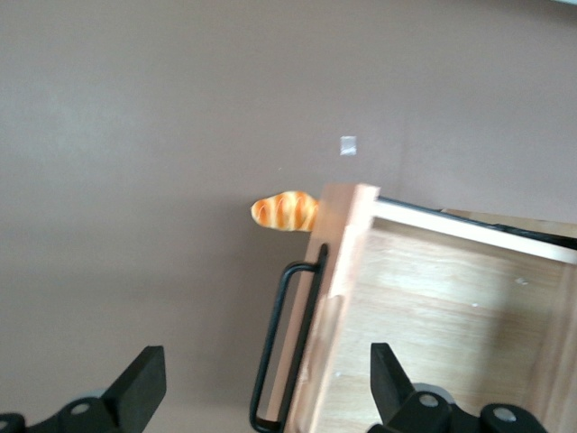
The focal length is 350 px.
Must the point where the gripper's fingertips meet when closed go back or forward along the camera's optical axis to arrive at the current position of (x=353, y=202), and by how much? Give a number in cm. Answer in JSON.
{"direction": "forward", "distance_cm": 10.2}

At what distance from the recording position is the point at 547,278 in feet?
1.29

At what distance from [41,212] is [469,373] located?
0.63 m

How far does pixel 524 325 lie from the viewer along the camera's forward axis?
0.40 m

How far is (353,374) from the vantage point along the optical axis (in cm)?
38.6

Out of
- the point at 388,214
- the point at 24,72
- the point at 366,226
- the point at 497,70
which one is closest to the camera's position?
the point at 366,226

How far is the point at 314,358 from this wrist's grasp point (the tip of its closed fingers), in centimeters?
14.9

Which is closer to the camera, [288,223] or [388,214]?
[388,214]

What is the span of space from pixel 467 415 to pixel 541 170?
25.76 inches

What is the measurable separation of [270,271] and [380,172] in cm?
24.5

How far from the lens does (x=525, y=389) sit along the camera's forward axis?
0.41m

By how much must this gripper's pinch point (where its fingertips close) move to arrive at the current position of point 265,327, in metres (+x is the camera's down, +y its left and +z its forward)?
(0.126, 0.031, 0.424)

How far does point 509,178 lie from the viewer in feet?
1.99

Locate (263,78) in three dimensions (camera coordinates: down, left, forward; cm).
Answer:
(-22.3, 4.3, 54.5)

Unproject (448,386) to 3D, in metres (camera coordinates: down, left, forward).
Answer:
(0.189, -0.181, 0.399)

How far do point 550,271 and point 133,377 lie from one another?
1.451 feet

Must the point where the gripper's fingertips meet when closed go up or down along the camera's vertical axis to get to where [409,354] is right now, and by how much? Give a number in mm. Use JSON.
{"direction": "down", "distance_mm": 96}

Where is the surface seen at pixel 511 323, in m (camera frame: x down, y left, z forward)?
(0.116, -0.253, 0.398)

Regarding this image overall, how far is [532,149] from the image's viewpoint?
1.984 feet

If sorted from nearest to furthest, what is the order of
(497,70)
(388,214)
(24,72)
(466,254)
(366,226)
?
(366,226)
(388,214)
(466,254)
(24,72)
(497,70)

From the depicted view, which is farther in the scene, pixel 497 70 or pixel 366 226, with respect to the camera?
pixel 497 70

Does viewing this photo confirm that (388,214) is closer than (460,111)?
Yes

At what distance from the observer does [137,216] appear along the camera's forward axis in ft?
1.79

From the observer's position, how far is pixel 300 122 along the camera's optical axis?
0.56 meters

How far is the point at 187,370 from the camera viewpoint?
22.85 inches

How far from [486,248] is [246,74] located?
416 mm

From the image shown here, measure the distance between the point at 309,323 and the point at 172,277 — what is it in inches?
13.08
